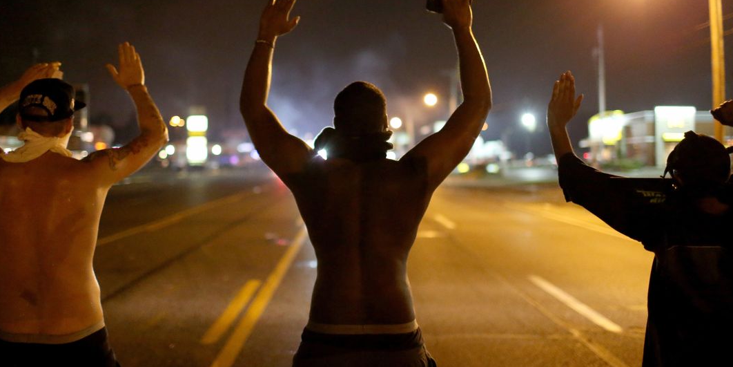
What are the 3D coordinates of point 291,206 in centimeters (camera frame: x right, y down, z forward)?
(-294, 92, 2528)

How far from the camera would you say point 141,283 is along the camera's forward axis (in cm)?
905

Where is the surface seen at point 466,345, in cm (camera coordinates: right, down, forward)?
(92, 148, 593)

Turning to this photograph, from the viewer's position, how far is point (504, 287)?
8.88 m

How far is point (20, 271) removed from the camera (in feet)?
8.13

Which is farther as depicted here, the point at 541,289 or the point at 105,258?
the point at 105,258

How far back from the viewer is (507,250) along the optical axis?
42.2ft

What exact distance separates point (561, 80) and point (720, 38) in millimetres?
12969

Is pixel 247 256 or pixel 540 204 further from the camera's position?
pixel 540 204

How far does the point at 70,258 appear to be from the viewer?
2.52 metres

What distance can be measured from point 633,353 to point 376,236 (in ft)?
14.4

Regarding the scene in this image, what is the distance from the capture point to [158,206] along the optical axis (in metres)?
26.0

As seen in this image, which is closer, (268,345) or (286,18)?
(286,18)

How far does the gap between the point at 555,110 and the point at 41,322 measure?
7.56 ft

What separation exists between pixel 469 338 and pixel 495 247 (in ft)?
24.1

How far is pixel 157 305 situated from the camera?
25.0 ft

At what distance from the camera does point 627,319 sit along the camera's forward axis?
695 cm

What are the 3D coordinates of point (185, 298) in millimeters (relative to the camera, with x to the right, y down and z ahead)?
(-2259, 1436, 8020)

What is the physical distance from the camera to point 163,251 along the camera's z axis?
12.5 meters

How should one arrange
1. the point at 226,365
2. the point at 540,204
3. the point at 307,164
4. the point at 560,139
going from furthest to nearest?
the point at 540,204 → the point at 226,365 → the point at 560,139 → the point at 307,164

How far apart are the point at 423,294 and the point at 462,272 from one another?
1.91 metres

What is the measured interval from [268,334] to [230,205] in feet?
67.3

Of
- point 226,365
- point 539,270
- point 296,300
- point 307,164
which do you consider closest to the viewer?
point 307,164
